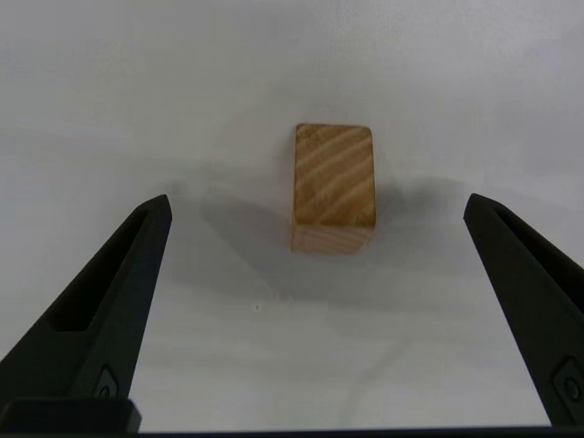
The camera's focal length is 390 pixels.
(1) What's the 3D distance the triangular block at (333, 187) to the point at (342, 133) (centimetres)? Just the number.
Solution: 1.8
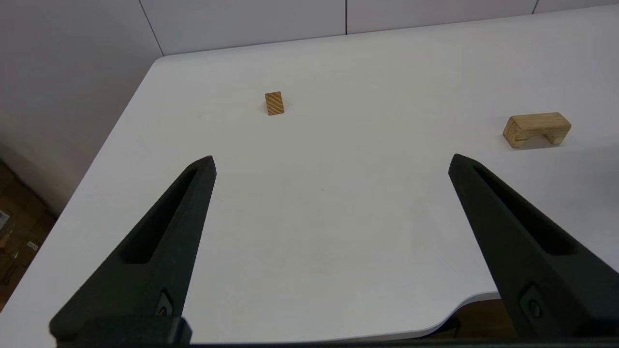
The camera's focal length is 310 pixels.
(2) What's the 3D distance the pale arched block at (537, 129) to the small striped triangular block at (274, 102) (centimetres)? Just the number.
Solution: 35.2
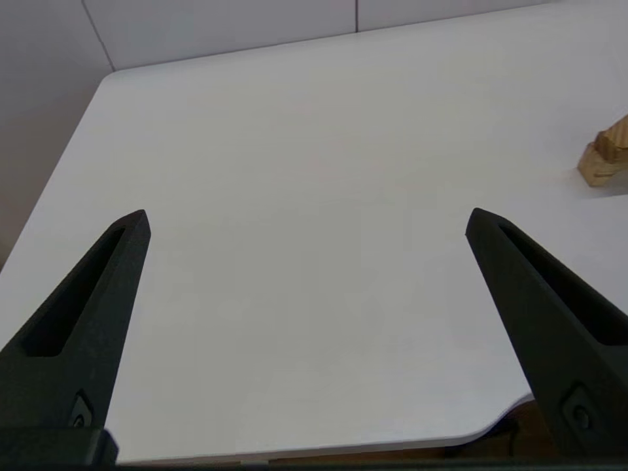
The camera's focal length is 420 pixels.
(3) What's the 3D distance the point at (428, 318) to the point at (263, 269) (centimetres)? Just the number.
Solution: 14.1
